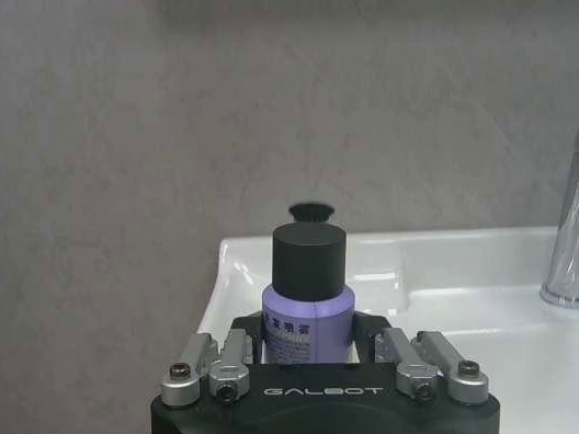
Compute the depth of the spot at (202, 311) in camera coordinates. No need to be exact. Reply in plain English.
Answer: The spot at (202, 311) lies at roughly 55 cm from the camera.
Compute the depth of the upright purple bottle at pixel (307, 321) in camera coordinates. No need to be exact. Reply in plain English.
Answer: The upright purple bottle at pixel (307, 321) lies at roughly 19 cm from the camera.
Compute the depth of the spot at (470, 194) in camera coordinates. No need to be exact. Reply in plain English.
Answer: The spot at (470, 194) lies at roughly 52 cm from the camera.
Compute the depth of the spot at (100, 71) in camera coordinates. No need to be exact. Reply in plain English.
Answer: The spot at (100, 71) lies at roughly 47 cm from the camera.
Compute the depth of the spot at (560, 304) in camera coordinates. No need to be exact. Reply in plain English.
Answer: The spot at (560, 304) lies at roughly 47 cm from the camera.
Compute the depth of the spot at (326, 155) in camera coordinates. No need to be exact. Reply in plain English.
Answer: The spot at (326, 155) lies at roughly 51 cm from the camera.
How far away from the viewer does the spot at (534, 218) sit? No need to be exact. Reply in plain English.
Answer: The camera is separated from the spot at (534, 218) by 53 cm.
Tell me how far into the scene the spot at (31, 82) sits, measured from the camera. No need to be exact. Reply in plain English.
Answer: In camera coordinates, the spot at (31, 82) has a depth of 47 cm.
